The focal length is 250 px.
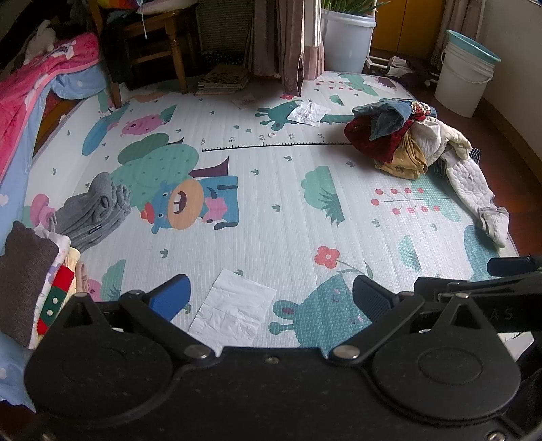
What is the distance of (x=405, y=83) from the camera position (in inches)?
46.69

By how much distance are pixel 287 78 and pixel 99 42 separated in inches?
34.97

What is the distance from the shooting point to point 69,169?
71.1 cm

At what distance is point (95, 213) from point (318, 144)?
2.274 ft

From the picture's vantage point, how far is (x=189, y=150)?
30.73 inches

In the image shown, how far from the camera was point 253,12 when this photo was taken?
785mm

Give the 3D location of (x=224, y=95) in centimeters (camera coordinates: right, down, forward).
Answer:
(-21.3, -54.5, 100.2)

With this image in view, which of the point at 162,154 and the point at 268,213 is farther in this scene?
the point at 162,154

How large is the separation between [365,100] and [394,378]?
3.894 ft

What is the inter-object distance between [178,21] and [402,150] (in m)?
1.066

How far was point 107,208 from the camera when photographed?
54.2 centimetres

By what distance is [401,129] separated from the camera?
63.6cm

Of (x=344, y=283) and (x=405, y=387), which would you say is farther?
(x=344, y=283)

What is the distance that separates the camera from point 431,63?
130.5 cm

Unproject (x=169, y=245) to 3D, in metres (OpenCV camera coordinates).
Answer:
(-0.249, 0.062, 0.573)

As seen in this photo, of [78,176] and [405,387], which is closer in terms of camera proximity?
[405,387]

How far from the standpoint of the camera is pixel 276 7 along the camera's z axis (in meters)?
0.686

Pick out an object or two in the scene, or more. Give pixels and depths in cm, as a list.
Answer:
- paper scrap (308,114): 90.8 cm
- white tissue sheet (234,305): 49.2 cm
- grey folded garment (91,210): 52.0 cm
- white quilted garment (471,183): 63.7 cm
- cartoon play mat (271,204): 64.7 cm
- wooden chair (176,57): 89.6 cm
